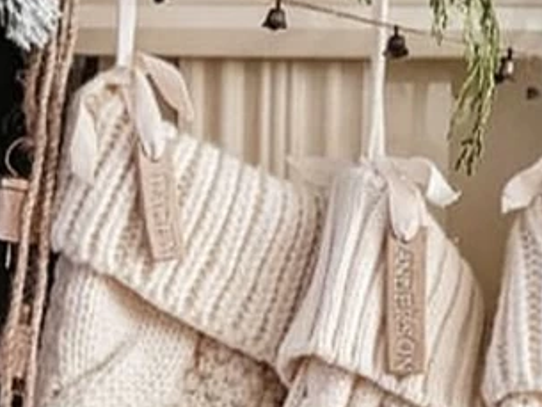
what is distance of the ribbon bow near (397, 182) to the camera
1.21 m
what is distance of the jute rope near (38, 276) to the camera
1.22 m
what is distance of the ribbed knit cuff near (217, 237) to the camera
1.23 m
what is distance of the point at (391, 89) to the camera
1.25 m
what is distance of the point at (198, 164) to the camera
1.22 m
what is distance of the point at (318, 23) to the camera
1.22 m
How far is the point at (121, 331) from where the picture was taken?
1.23 m
